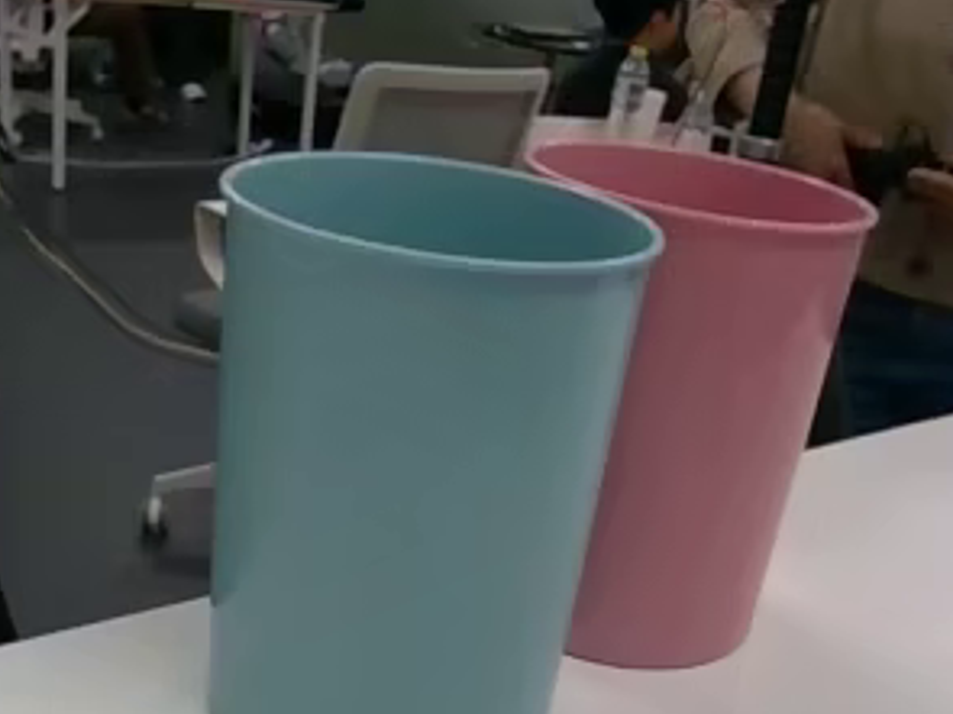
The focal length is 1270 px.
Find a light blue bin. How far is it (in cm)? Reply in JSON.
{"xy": [418, 476], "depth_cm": 40.1}
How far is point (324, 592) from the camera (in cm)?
42.7
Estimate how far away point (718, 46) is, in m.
1.378
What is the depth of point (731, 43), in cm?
136.9
